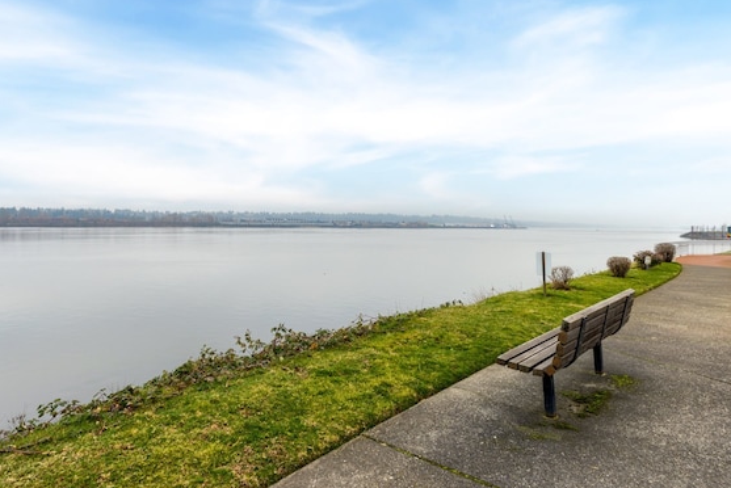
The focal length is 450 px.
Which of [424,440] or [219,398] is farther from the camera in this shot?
[219,398]

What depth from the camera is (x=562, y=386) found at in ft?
16.4

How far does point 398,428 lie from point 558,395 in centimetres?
184

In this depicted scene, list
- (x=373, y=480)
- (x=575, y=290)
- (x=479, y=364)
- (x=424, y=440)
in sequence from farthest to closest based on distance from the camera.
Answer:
(x=575, y=290) → (x=479, y=364) → (x=424, y=440) → (x=373, y=480)

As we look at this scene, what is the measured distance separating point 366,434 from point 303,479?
818mm

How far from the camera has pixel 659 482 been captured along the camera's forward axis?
323 cm

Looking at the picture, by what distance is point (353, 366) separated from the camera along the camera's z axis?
575 cm

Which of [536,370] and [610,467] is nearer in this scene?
[610,467]

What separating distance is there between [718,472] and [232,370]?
4.95 meters

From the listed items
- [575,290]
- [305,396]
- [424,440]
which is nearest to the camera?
[424,440]

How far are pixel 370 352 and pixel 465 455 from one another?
3014mm

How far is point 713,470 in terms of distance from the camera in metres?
3.38

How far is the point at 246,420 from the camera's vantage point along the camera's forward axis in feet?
13.7

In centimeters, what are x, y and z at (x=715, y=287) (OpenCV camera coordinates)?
(983, 124, 1288)

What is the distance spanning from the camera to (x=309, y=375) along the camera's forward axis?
17.9 feet

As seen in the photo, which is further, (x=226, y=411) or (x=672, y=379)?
(x=672, y=379)

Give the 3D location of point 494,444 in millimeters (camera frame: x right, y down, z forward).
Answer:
(1040, 1627, 3715)

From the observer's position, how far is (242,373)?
18.7 ft

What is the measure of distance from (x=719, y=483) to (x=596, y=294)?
9478mm

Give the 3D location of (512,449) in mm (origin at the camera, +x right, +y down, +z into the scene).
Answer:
(1162, 1631, 3635)

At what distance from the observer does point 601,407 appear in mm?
4482

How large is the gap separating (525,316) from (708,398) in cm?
433

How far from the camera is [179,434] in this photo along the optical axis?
3876 mm
